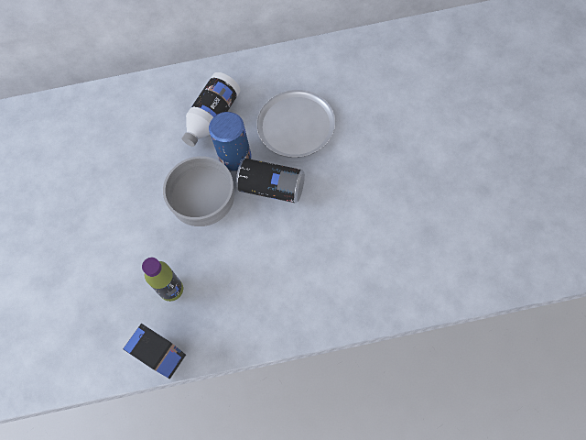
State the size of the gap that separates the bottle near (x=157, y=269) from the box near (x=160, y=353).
68 mm

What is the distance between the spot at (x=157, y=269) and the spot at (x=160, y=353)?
135 mm

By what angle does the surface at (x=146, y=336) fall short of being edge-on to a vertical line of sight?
90°

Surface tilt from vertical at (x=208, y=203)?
90°

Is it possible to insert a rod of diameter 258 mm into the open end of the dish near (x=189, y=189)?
no

